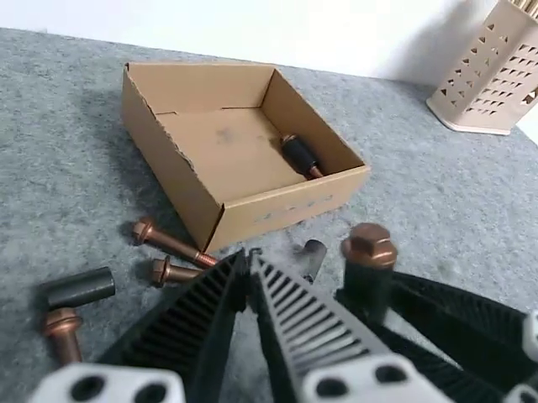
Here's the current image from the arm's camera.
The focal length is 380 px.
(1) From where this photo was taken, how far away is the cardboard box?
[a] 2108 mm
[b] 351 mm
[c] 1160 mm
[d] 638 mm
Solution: [b] 351 mm
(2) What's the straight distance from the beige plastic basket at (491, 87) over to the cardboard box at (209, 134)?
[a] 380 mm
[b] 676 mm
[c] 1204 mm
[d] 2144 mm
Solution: [a] 380 mm
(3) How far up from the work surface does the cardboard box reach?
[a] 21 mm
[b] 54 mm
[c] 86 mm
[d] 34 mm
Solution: [b] 54 mm
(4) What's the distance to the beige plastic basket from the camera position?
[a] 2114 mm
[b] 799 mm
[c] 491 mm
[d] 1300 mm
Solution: [c] 491 mm
